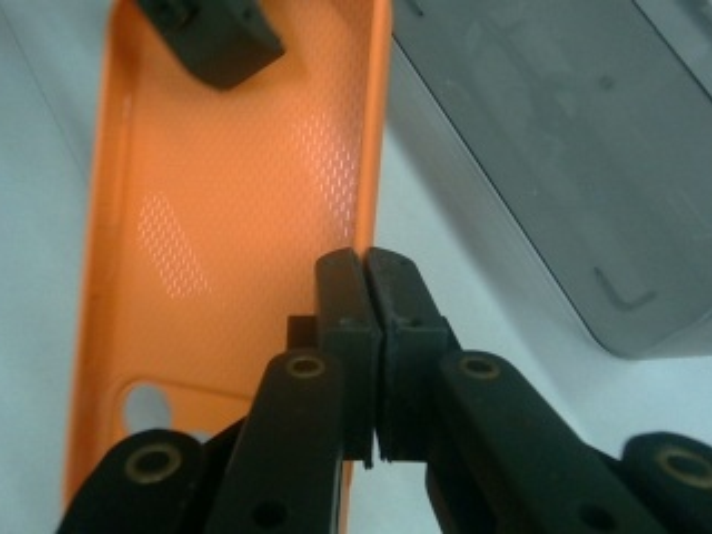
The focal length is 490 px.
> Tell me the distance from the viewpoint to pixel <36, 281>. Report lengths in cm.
18.1 cm
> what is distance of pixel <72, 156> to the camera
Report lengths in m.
0.195 m
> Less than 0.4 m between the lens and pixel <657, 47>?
yes
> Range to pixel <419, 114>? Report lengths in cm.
22.7 cm
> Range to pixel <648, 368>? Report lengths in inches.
8.4 in
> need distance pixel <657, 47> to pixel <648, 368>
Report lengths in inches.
6.4 in
